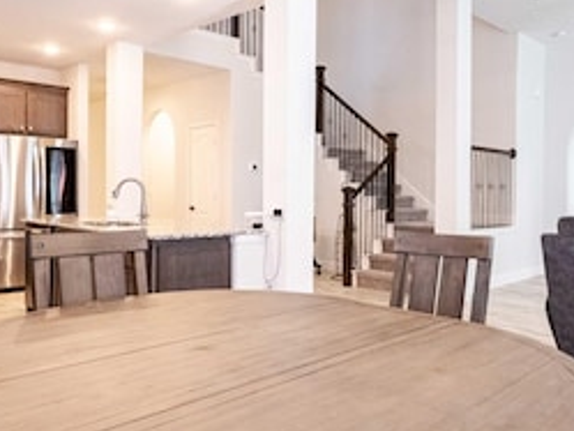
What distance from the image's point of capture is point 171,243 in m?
3.87

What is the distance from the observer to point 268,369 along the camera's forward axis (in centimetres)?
133

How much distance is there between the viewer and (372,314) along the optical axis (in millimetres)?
1858

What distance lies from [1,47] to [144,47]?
1559 millimetres

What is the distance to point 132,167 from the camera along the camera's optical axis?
20.1 feet

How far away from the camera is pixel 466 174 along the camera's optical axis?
5.41 m

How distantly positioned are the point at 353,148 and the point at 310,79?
12.2ft

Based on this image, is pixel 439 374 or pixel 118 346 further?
pixel 118 346

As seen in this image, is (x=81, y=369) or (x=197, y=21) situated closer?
(x=81, y=369)

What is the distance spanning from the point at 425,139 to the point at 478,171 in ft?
3.17

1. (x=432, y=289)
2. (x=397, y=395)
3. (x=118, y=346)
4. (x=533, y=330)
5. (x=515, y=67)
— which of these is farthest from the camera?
(x=515, y=67)

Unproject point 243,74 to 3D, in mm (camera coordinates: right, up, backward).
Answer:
(-460, 1678, -6975)

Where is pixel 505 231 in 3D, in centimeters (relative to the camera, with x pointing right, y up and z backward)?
(263, -18, -666)

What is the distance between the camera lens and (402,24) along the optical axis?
7539mm

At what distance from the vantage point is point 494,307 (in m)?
5.21

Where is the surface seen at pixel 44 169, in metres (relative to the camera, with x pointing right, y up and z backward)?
(-2.60, 0.53, -6.83)

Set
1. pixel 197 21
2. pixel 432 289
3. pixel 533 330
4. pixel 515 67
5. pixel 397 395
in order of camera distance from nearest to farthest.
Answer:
pixel 397 395 < pixel 432 289 < pixel 533 330 < pixel 197 21 < pixel 515 67

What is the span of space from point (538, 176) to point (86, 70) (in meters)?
5.72

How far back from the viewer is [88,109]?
26.5 feet

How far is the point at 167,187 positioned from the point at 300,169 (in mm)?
3883

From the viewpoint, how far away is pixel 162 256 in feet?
12.6

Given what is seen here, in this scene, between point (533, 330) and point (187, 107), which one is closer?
point (533, 330)

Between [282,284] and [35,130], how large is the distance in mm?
4393
